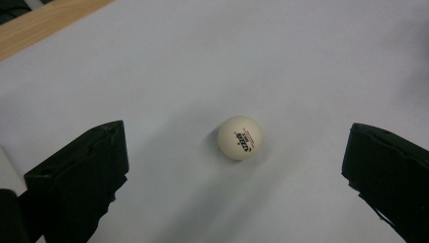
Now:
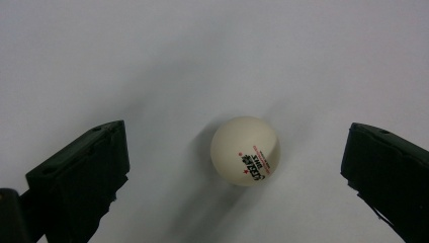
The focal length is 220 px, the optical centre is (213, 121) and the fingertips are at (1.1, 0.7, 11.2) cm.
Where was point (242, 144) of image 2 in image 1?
[236, 127]
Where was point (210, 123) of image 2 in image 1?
[218, 125]
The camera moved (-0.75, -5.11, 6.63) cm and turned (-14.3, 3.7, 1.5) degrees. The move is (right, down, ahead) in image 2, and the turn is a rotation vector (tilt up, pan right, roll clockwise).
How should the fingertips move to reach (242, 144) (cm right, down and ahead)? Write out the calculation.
In image 1: (236, 127)
Lens distortion: small
Corrected for the turn = (236, 127) rotated by (14.3, -3.7, -1.5) degrees = (221, 71)
Disparity in y = 71 − 144 = -73 px
Pixels from centre = 71 − 121 = -50 px
Depth = (focal length × move down − pixels from centre × move ahead) ÷ disparity = (220 × (-5.11) − (-50) × 6.63) ÷ (-73) = (-1124.2 − (-331.5)) ÷ (-73) = -792.7 ÷ (-73) = 10.9 cm
Right of the camera = (x − centre x) × depth ÷ focal length = (242 − 213) × 10.9 ÷ 220 = 1.4 cm
Down from the camera = (y − centre y) × depth ÷ focal length = (144 − 121) × 10.9 ÷ 220 = 1.1 cm
From the fingertips = (right, down, depth) − fingertips = (1.4, 1.1, 10.9) − (1.1, 0.7, 11.2) = (0.3, 0.4, -0.3) cm
Would the fingertips close on that exact spot? yes
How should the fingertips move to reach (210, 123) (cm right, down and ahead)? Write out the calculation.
In image 1: (218, 125)
Lens distortion: small
Corrected for the turn = (218, 125) rotated by (14.3, -3.7, -1.5) degrees = (203, 69)
Disparity in y = 69 − 123 = -54 px
Pixels from centre = 69 − 121 = -52 px
Depth = (focal length × move down − pixels from centre × move ahead) ÷ disparity = (220 × (-5.11) − (-52) × 6.63) ÷ (-54) = (-1124.2 − (-344.76)) ÷ (-54) = -779.44 ÷ (-54) = 14.4 cm
Right of the camera = (x − centre x) × depth ÷ focal length = (210 − 213) × 14.4 ÷ 220 = -0.2 cm
Down from the camera = (y − centre y) × depth ÷ focal length = (123 − 121) × 14.4 ÷ 220 = 0.1 cm
From the fingertips = (right, down, depth) − fingertips = (-0.2, 0.1, 14.4) − (1.1, 0.7, 11.2) = (-1.3, -0.6, 3.2) cm
Would the fingertips close on that exact spot? no
